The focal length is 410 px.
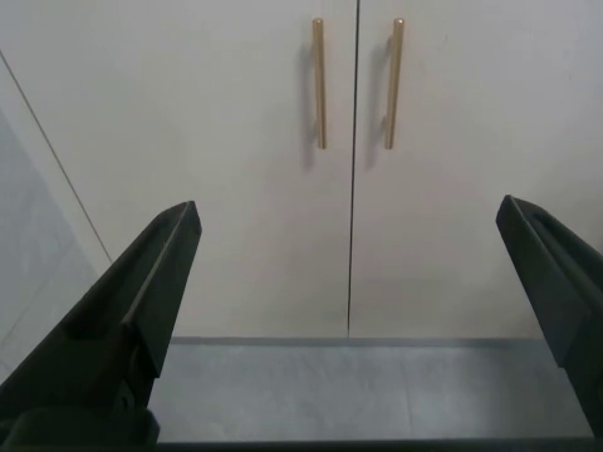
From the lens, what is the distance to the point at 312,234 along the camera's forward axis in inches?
24.10

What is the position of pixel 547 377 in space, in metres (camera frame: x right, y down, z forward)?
(0.513, 0.316, 0.824)

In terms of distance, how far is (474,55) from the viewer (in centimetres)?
42.4

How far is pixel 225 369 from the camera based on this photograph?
88.2 centimetres

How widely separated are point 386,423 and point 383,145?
1.843ft

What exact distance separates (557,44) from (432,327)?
20.36 inches

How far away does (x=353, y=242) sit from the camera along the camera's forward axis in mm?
622

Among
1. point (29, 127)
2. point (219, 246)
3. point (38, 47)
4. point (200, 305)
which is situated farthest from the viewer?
point (200, 305)

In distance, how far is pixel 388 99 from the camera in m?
0.437

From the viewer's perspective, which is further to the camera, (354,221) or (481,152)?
(354,221)

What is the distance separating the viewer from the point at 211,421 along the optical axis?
80.8 cm

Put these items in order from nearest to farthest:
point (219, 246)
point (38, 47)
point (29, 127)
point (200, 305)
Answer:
point (38, 47) < point (29, 127) < point (219, 246) < point (200, 305)

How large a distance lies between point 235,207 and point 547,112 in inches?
16.17

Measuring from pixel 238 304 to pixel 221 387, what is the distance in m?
0.234

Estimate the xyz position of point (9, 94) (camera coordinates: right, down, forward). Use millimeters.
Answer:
(-336, -151, 485)

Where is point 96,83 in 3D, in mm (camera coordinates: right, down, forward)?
(-229, -159, 467)

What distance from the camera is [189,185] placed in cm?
55.8

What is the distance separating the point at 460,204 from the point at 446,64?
0.203 metres

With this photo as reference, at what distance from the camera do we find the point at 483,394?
2.650ft

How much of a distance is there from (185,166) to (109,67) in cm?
13.9

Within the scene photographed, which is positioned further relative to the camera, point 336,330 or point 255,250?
point 336,330

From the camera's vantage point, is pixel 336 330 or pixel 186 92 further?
pixel 336 330

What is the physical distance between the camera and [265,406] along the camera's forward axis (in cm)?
82.2
